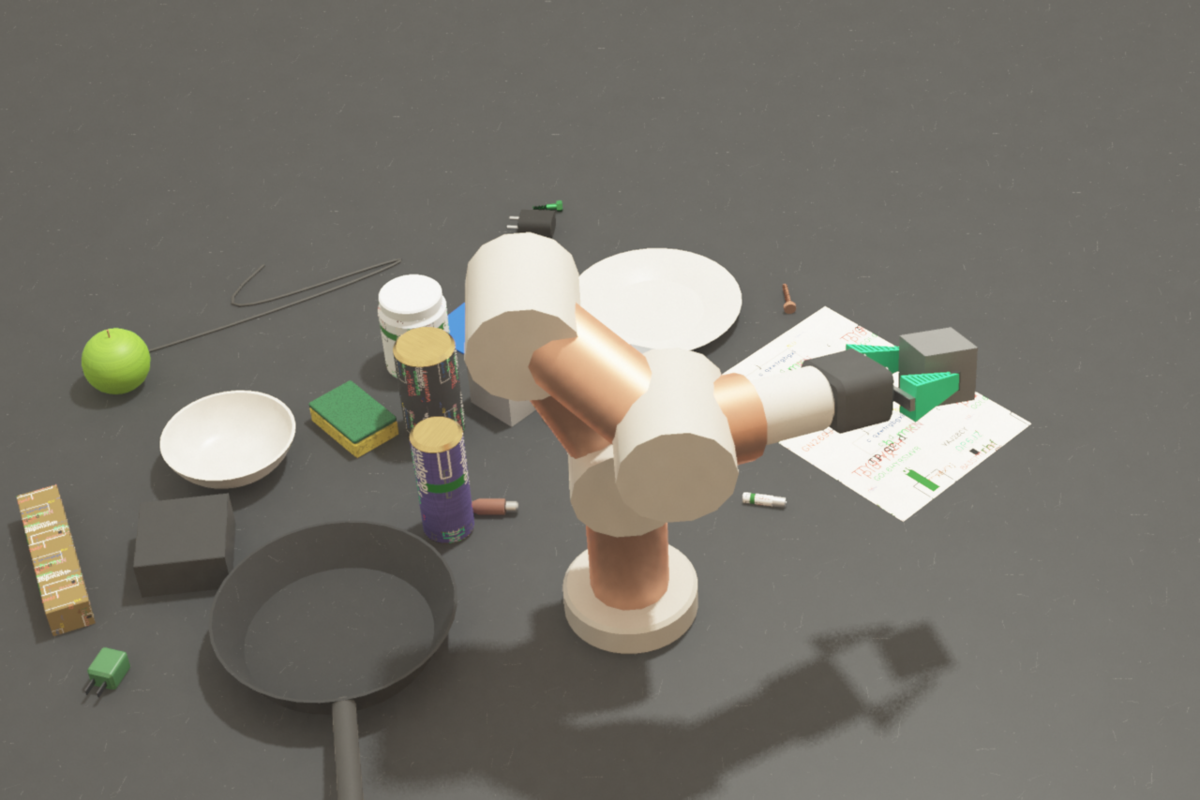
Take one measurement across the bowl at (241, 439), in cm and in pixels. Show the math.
Real span ≈ 13.9 cm
Edges: (160, 439), (292, 439)
Span in the image = 292 - 160 = 132 px
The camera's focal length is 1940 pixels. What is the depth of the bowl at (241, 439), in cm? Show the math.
Distance from the camera = focal length · real span / span in the image = 1940 · 13.9 / 132 = 204.3 cm
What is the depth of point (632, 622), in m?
1.85
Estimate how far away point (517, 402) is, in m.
2.12
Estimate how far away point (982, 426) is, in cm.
209.0
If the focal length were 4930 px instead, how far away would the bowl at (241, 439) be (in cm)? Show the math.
Distance from the camera = focal length · real span / span in the image = 4930 · 13.9 / 132 = 519.1 cm
